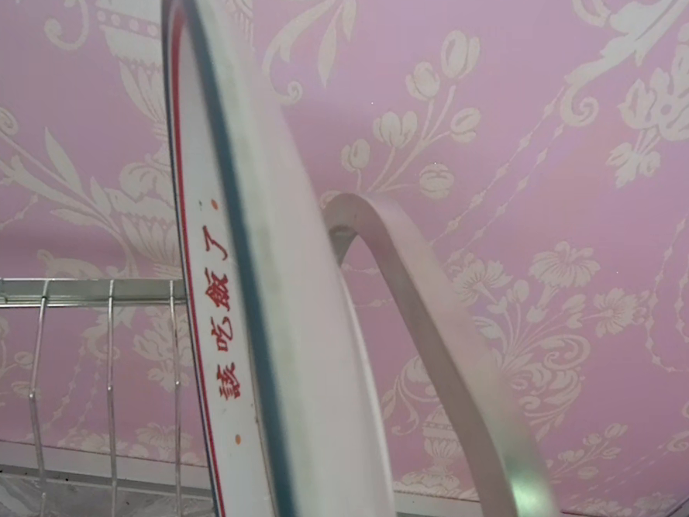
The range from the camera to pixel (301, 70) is 30 centimeters.
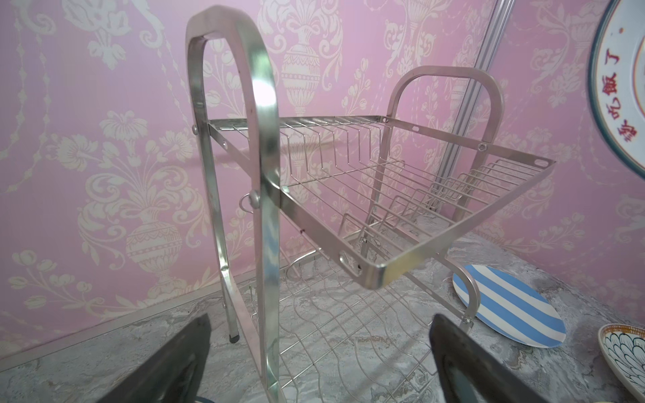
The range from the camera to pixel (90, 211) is 33 centimeters.
